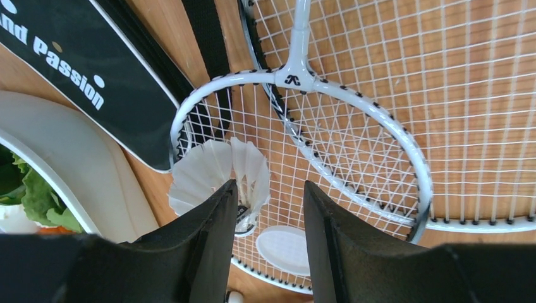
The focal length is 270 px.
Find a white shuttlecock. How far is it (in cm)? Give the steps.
Pixel: (215, 159)
Edges: (174, 164), (269, 197)
Size in the image = √((269 - 174)² + (197 - 164)²) = 101 px
True size ≈ 6.6 cm
Distance from the camera = focal length · true size / size in the image = 270 · 6.6 / 101 = 17.6 cm
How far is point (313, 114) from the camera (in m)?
0.17
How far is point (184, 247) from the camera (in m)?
0.06
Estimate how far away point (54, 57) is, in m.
0.22
